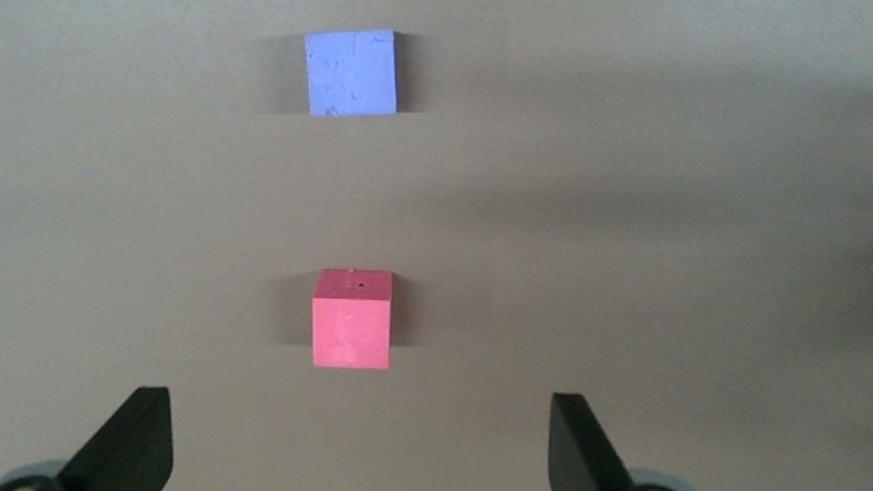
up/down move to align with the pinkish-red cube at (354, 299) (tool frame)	6 cm down
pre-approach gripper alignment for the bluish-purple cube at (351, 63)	3 cm to the left, 12 cm up
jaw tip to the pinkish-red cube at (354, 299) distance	34 cm
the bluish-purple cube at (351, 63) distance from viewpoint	45 cm
